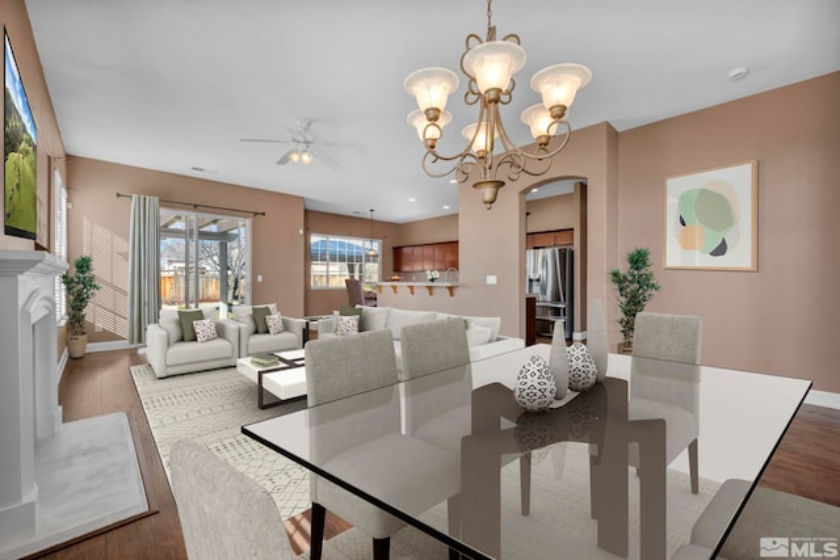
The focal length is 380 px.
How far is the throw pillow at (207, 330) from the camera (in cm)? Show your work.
Edges: (203, 319), (207, 342)
Actual span ≈ 28.0 cm
Apparent span = √((207 - 203)² + (342 - 319)²) = 23 px
Distance = focal length · actual span / apparent span = 380 · 28.0 / 23 = 462.6 cm
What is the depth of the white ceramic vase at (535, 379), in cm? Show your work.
Edges: (534, 355), (534, 411)
Actual span ≈ 21.0 cm
Apparent span = 411 - 355 = 56 px
Distance = focal length · actual span / apparent span = 380 · 21.0 / 56 = 142.5 cm
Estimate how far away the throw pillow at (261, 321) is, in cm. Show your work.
Edges: (261, 305), (261, 334)
Actual span ≈ 38.2 cm
Apparent span = 334 - 305 = 29 px
Distance = focal length · actual span / apparent span = 380 · 38.2 / 29 = 500.6 cm
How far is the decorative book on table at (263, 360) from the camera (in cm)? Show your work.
Edges: (250, 360), (280, 361)
Actual span ≈ 29.2 cm
Apparent span = √((280 - 250)² + (361 - 360)²) = 30 px
Distance = focal length · actual span / apparent span = 380 · 29.2 / 30 = 369.9 cm
